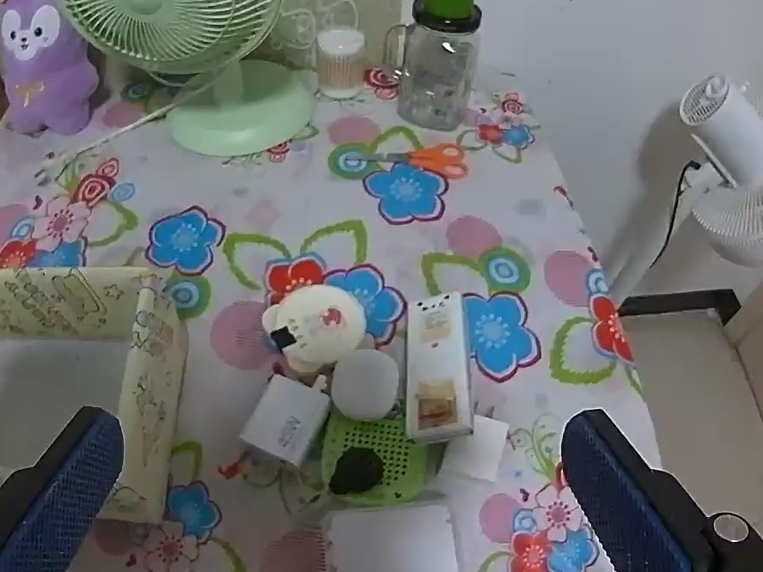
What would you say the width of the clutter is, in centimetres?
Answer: 5 cm.
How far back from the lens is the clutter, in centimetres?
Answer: 36 cm.
